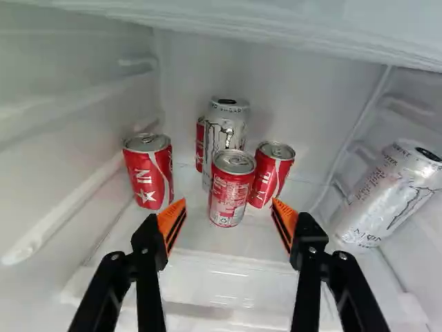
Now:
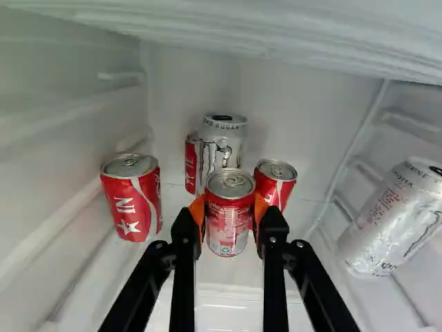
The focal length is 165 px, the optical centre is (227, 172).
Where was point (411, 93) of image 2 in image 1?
[412, 78]
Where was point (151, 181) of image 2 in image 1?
[165, 157]
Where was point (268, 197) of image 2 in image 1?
[267, 174]
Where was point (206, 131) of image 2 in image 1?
[212, 113]
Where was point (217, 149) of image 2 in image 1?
[221, 130]
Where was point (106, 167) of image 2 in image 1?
[127, 143]
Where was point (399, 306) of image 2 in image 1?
[383, 276]
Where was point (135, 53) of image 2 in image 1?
[149, 40]
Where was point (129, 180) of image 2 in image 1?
[147, 155]
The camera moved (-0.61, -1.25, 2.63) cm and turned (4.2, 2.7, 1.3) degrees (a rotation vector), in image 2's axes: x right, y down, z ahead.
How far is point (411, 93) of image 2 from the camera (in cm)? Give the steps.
Match in image 1: (412, 78)
Lens distortion: too large to triangulate
Depth ≈ 22.2 cm
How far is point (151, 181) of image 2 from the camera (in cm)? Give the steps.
Match in image 1: (165, 157)
Lens distortion: small
Without the rotation = (165, 157) rotated by (-4.2, -2.7, -1.3) degrees = (156, 170)
Shift in y = 170 − 181 = -11 px
Pixels from centre = 170 − 172 = -2 px
Depth = (focal length × move down − pixels from centre × move ahead) / shift = (165 × (-1.25) − (-2) × 2.63) / (-11) = (-206.25 − (-5.26)) / (-11) = -200.99 / (-11) = 18.3 cm
